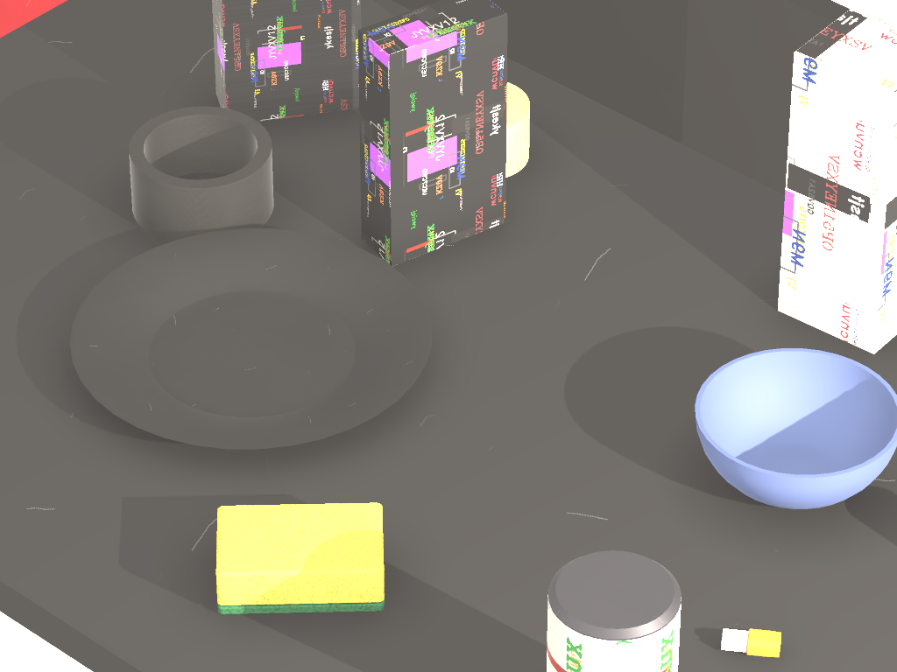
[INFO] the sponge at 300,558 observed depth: 8 feet
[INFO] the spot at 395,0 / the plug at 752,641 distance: 3 feet
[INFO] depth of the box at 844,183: 8 feet
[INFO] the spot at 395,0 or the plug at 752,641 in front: The plug at 752,641
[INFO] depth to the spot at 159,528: 8 feet
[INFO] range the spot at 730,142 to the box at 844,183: 1 foot
